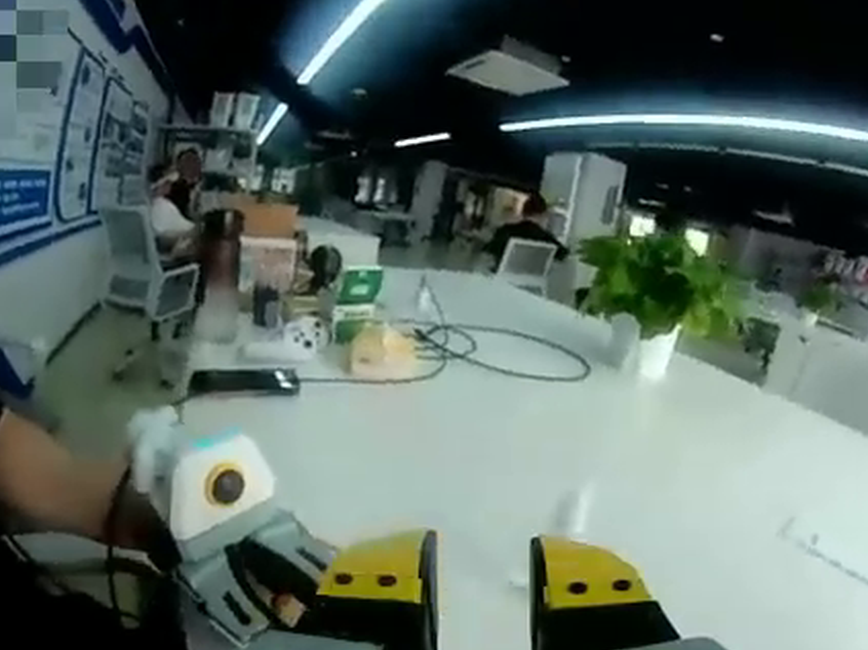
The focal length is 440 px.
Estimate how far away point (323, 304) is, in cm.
83.4
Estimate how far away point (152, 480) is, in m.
0.173
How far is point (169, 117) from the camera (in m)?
3.668
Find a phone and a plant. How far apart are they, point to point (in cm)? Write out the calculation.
Phone: pixel (259, 378), depth ≈ 55.6 cm
Plant: pixel (651, 279), depth ≈ 81.4 cm
Difference in the image plane ≈ 66.2 cm
Depth difference = 81.4 − 55.6 = 25.8 cm
Straight-line distance = √(difference in the image plane² + depth difference²) = √(66.2² + 25.8²) = 71.0 cm
